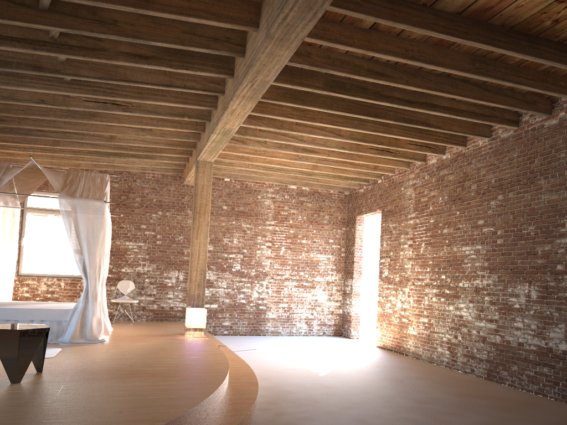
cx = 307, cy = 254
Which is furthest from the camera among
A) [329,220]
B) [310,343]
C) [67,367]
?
[329,220]

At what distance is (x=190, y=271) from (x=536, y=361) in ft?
18.5

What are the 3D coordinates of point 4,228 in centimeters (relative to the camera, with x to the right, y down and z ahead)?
(-524, -45, 845)

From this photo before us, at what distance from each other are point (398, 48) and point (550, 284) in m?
3.59

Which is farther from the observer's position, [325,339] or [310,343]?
[325,339]

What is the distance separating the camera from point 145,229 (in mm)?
10887

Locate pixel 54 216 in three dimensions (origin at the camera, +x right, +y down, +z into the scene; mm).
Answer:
(-5377, -820, 10362)

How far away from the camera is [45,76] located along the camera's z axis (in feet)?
19.8

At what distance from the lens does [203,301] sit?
8.67m

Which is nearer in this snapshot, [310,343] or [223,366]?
[223,366]

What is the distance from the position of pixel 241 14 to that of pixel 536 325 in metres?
5.23

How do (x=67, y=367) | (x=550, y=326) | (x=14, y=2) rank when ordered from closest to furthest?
(x=14, y=2) → (x=67, y=367) → (x=550, y=326)

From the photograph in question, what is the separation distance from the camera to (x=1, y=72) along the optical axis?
5869 millimetres

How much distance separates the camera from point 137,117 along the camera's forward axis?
24.6 feet

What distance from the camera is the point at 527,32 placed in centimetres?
485

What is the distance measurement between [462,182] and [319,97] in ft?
9.92

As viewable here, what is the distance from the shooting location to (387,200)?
34.7ft

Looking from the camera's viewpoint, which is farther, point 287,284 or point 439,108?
point 287,284

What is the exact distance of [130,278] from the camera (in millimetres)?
10740

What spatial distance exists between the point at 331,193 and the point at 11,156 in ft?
23.0

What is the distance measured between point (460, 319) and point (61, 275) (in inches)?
319

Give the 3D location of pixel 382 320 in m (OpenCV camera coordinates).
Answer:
(1.60, 1.41, 10.44)

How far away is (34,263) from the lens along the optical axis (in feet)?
33.5
